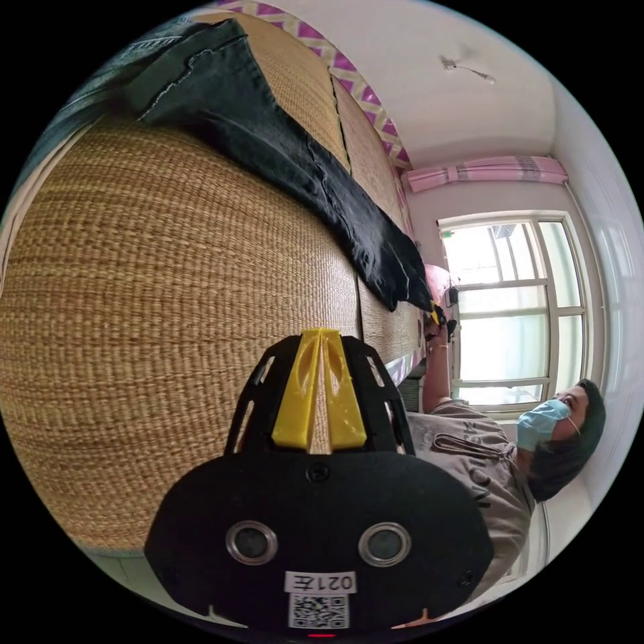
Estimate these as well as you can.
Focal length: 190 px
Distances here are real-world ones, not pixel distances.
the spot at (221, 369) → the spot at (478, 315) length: 237.9 cm
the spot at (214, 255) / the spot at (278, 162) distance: 16.8 cm
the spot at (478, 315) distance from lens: 168.5 cm
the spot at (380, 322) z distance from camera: 55.9 cm
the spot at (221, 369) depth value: 16.3 cm
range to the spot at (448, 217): 163.9 cm
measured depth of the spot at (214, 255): 16.0 cm
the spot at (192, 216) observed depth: 13.8 cm
